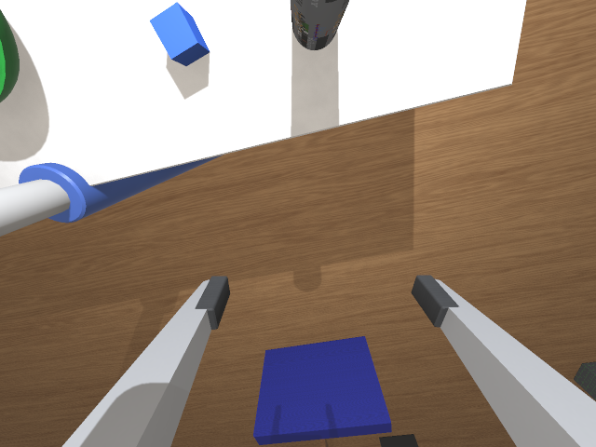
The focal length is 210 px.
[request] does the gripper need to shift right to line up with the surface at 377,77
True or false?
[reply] True.
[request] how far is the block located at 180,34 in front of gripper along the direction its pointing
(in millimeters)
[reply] Roughly 221 mm.
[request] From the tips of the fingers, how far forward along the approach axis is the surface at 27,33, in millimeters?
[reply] Roughly 262 mm.
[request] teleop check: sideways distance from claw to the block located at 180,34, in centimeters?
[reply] Left by 13 cm.
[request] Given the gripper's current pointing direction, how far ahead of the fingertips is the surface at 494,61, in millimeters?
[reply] Roughly 247 mm.
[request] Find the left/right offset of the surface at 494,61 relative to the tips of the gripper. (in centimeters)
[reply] Right by 23 cm.
